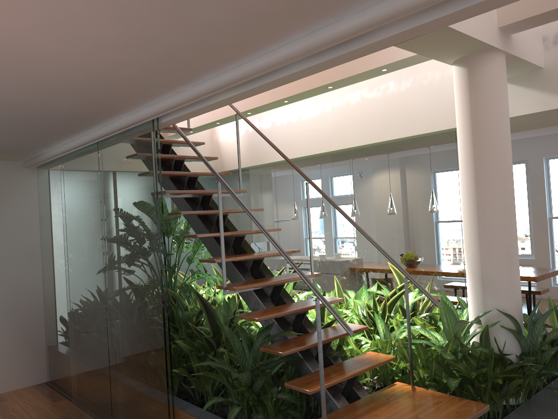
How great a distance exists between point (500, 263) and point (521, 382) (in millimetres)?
712

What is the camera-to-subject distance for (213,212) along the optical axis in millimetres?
3602

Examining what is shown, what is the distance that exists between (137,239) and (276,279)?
1016mm

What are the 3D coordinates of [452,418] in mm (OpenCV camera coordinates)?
(878, 1058, 2453)

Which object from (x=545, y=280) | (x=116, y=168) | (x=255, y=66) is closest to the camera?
(x=255, y=66)

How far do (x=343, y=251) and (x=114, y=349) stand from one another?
2.54 meters

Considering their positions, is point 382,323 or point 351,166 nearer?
point 382,323

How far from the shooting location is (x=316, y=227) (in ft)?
18.1

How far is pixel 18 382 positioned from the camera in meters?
4.97

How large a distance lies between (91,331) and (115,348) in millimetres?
468

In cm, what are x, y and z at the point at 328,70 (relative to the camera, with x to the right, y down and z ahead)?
(42, -117, 408)

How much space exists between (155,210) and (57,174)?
6.75 feet

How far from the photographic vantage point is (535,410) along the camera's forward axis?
2.86 m

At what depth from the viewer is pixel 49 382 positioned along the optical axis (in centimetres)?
510

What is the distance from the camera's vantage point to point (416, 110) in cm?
434

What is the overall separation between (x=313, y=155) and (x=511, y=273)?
2736 millimetres

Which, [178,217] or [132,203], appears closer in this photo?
[132,203]

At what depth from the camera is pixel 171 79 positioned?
2514 mm

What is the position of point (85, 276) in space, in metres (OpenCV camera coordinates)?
(-1.65, 0.57, 4.13)

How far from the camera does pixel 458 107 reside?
10.5ft

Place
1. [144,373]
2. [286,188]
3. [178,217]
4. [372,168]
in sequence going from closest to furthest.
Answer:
[144,373] < [372,168] < [178,217] < [286,188]

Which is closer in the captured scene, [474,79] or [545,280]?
[474,79]

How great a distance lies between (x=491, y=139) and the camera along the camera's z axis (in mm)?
3060
